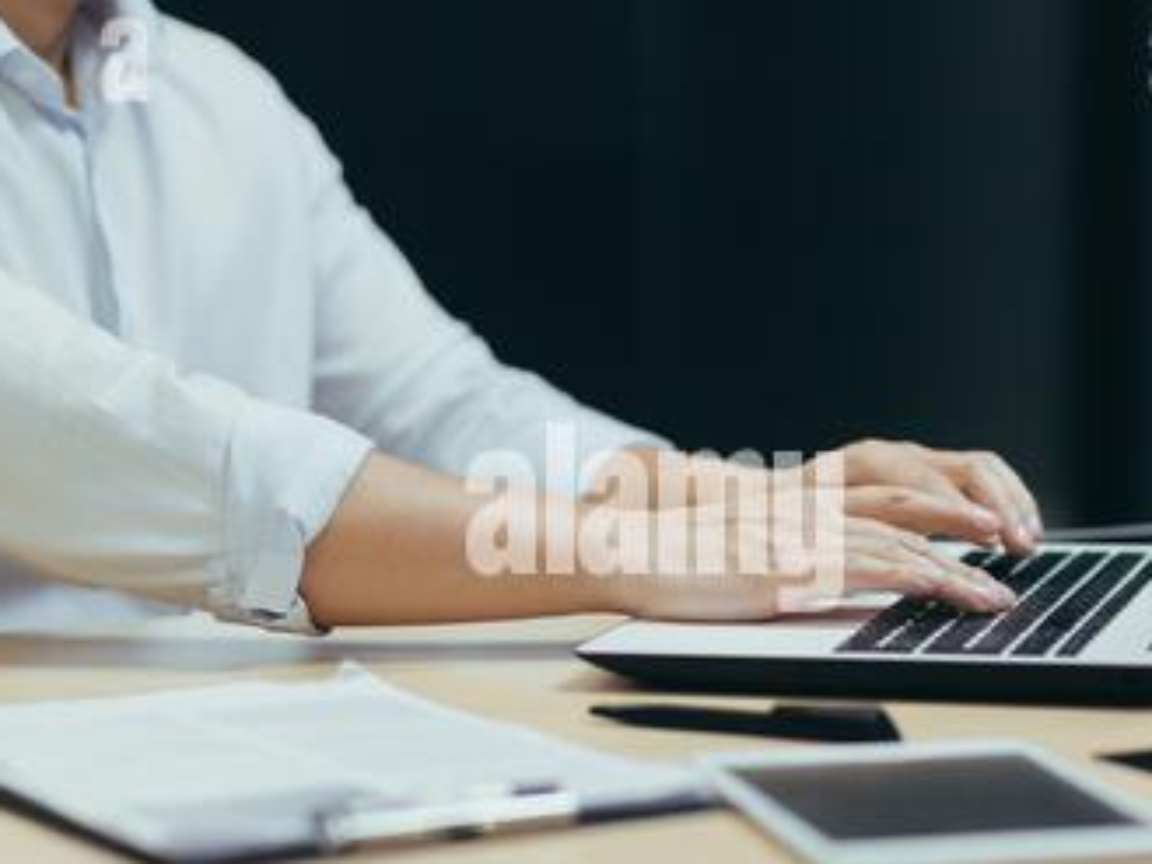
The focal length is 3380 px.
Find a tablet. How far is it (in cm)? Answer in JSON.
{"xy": [940, 806], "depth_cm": 113.0}
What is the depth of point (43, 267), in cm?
175.9
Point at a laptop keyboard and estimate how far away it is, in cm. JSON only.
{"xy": [1031, 624], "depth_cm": 140.1}
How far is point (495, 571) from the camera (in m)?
1.468
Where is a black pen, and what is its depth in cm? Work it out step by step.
Position in the image: (761, 722)
Endpoints: (590, 711), (898, 729)
Span in the image = √((898 - 590)² + (729 - 711)²) = 309 px
Actual span ≈ 11.5 cm
Distance from the camera = focal length · actual span / span in the image = 3380 · 11.5 / 309 = 125.8 cm
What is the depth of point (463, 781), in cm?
115.8
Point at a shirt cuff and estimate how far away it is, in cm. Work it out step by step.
Position in the image: (281, 508)
Endpoints: (253, 624), (302, 414)
Span in the image = √((302 - 253)² + (624 - 414)²) = 216 px
Actual span ≈ 9.4 cm
Distance from the camera = focal length · actual span / span in the image = 3380 · 9.4 / 216 = 147.1 cm
